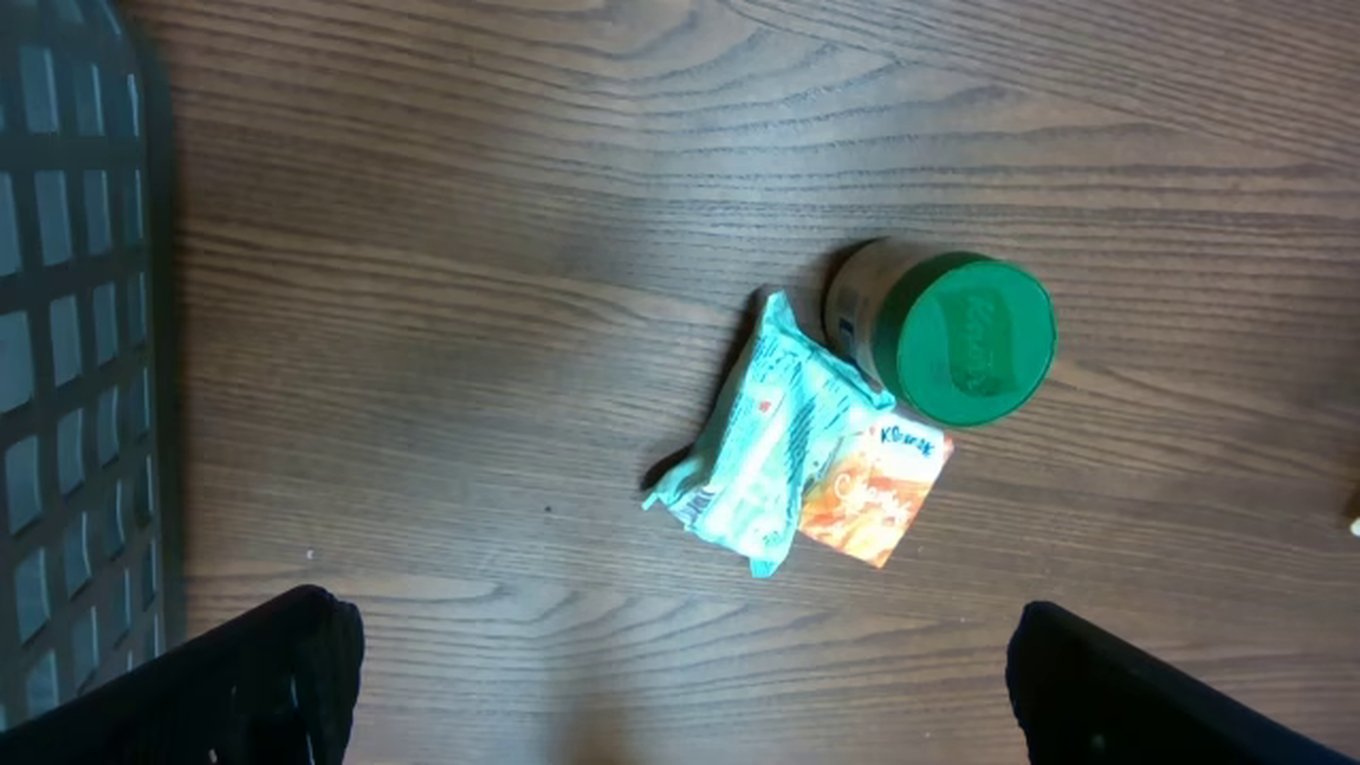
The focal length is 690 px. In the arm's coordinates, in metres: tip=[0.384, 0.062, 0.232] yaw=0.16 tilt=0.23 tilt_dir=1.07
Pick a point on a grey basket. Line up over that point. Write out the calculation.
Grey basket: pixel (88, 168)
Spot straight below the gripper: (607, 319)
Gap right in the picture ≈ -0.161 m
Gap up in the picture ≈ 0.063 m
Picture right, in the arm's axes = (cos(yaw), sin(yaw)) = (cos(0.16), sin(0.16)) = (0.987, 0.159)
Picture up, in the arm's axes = (-sin(yaw), cos(yaw)) = (-0.159, 0.987)
Move = gap right * picture right + gap up * picture up = -0.161 * (0.987, 0.159) + 0.063 * (-0.159, 0.987) = (-0.169, 0.037) m
Target = tip + move = (0.384, 0.062) + (-0.169, 0.037) = (0.215, 0.099) m
Length of the move = sqrt((-0.169)^2 + 0.037^2) = 0.173 m
Lined up before the move (within 0.02 m)? 0.173 >= 0.02, so no
